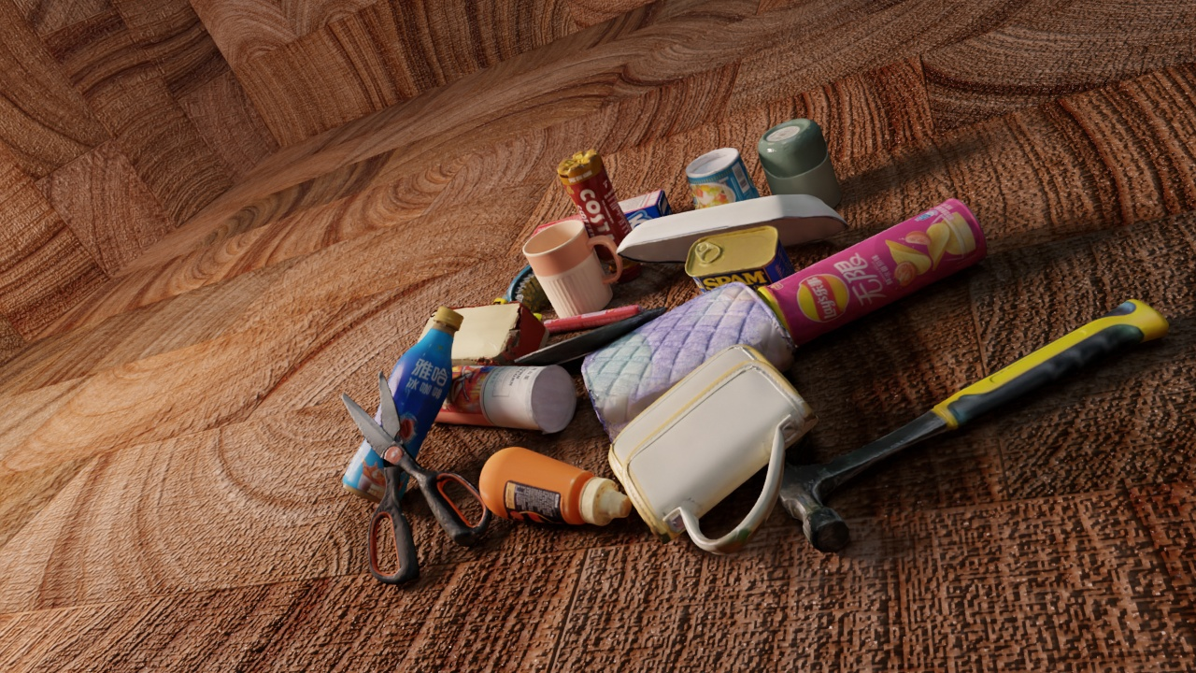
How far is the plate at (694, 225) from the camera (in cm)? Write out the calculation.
Opposite edges: (616, 248), (840, 215)
Actual size ≈ 26.1 cm
Apparent size = √((840 - 616)² + (248 - 215)²) = 226 px
Focal length ≈ 860 px
Distance = focal length · actual size / apparent size = 860 · 26.1 / 226 = 99.3 cm
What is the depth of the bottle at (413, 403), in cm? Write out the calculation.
Opposite edges: (454, 311), (365, 498)
Actual size ≈ 22.3 cm
Apparent size = √((454 - 365)² + (498 - 311)²) = 207 px
Distance = focal length · actual size / apparent size = 860 · 22.3 / 207 = 92.6 cm
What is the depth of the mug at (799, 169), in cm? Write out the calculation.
Opposite edges: (806, 118), (834, 208)
Actual size ≈ 12.0 cm
Apparent size = √((834 - 806)² + (208 - 118)²) = 94 px
Distance = focal length · actual size / apparent size = 860 · 12.0 / 94 = 109.8 cm
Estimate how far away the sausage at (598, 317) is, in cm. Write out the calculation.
Opposite edges: (546, 328), (641, 311)
Actual size ≈ 12.0 cm
Apparent size = √((641 - 546)² + (328 - 311)²) = 97 px
Distance = focal length · actual size / apparent size = 860 · 12.0 / 97 = 106.4 cm
